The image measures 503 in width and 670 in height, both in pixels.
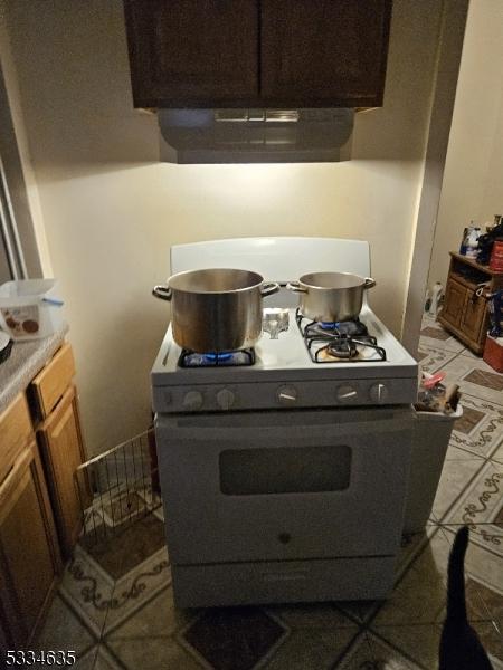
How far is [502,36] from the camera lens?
3074 millimetres

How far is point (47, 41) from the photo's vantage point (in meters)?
1.39

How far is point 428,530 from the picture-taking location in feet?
5.51

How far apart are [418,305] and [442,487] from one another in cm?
81

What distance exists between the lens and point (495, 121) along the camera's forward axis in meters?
3.32

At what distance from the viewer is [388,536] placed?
127 centimetres

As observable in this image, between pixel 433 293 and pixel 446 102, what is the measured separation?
2550mm

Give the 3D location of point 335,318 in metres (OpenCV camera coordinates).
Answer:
(0.26, -0.05, 1.33)

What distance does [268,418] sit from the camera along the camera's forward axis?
1.14 metres

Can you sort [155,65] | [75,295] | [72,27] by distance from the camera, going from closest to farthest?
[155,65] → [72,27] → [75,295]

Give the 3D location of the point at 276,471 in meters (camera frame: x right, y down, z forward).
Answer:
(0.07, 0.38, 1.21)

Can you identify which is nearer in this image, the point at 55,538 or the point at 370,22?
the point at 370,22

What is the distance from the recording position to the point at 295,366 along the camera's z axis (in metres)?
1.12

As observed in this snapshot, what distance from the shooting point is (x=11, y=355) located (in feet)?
4.08

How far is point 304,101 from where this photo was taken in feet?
3.98

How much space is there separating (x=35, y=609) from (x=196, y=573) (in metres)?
0.47

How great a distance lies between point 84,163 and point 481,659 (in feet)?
5.73

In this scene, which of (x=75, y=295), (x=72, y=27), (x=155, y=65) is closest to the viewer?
(x=155, y=65)

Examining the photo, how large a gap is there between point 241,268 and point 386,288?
61 cm

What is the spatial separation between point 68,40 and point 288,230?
95 cm

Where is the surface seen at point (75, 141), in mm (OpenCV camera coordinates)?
(-602, -664, 1491)

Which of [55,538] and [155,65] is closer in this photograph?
[155,65]
